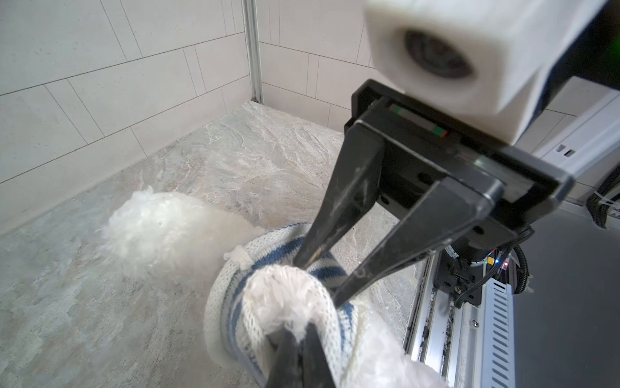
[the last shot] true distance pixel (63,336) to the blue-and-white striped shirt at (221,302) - 0.386 m
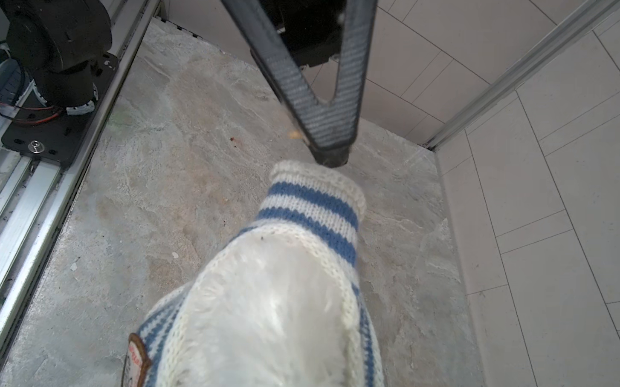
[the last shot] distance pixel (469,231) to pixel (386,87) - 0.378 m
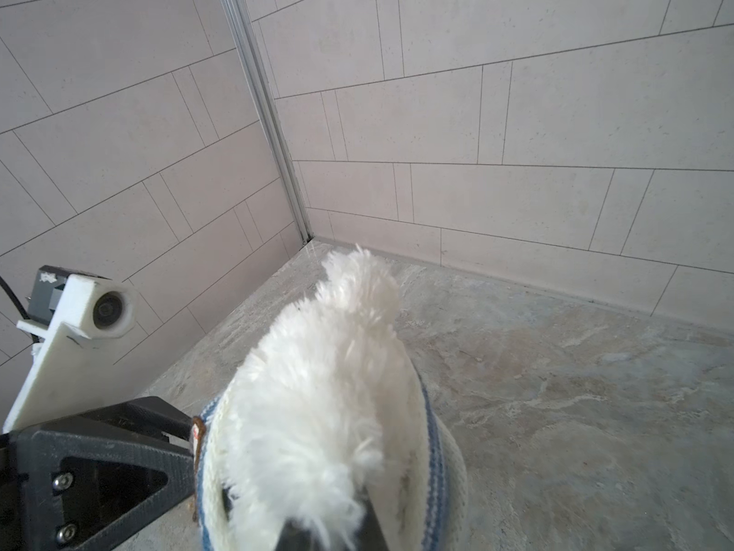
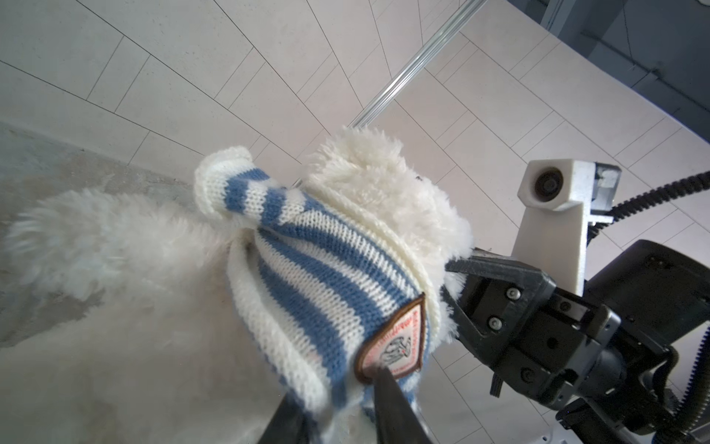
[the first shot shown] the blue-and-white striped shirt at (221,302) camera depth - 0.118 m
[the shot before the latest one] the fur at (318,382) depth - 0.076 m
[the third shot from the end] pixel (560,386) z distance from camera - 0.463 m
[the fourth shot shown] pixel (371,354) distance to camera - 0.083 m
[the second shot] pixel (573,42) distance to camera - 0.654 m
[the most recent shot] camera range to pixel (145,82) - 0.440 m
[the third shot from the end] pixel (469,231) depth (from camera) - 0.695 m
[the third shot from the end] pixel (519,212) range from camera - 0.619 m
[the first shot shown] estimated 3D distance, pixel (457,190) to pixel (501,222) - 0.041 m
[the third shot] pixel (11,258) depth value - 0.418 m
